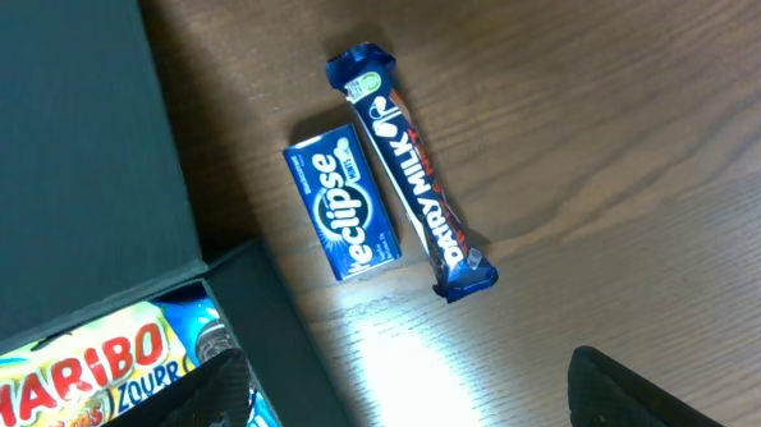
axial distance tip to the blue Eclipse box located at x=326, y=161 (meters): 0.14
the blue Eclipse box lateral displacement from the fingertips (meters; count right as positive): -0.04
